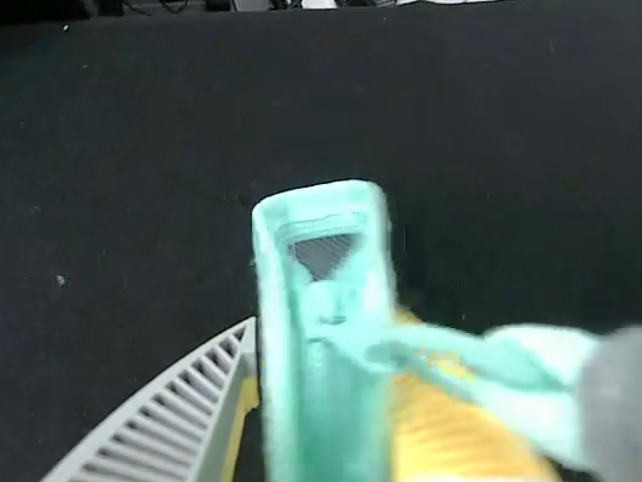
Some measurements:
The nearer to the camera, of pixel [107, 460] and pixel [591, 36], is pixel [107, 460].
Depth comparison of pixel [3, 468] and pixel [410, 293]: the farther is pixel [410, 293].
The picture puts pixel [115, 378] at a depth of 28.0 centimetres.
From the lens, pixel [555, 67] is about 45.7 centimetres away.
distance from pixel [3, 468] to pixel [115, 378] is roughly 6.2 centimetres
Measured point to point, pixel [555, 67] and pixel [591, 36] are 6.1 centimetres apart.
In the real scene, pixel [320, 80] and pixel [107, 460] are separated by 35.8 centimetres, point to point.
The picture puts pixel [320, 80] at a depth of 40.5 centimetres.
